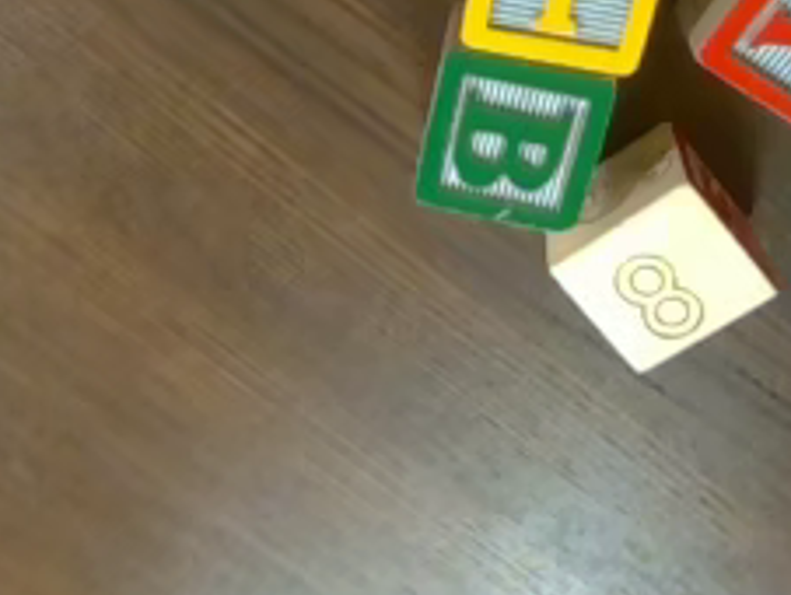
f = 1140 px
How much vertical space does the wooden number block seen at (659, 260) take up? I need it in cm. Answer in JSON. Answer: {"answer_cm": 3.1}
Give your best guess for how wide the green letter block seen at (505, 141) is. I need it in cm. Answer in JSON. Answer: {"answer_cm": 3.0}
